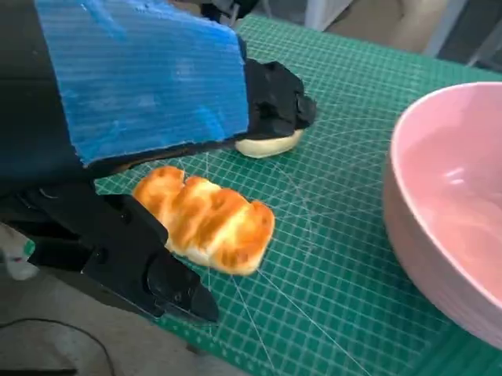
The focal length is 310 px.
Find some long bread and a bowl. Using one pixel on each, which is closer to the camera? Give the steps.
Long bread: pixel (206, 227), depth ~ 22.0 cm
Bowl: pixel (446, 204), depth ~ 26.4 cm
Compare the depths: 22.0 < 26.4
Closer: long bread
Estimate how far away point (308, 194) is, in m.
0.282
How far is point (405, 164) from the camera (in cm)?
24.2
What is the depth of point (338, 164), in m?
0.303
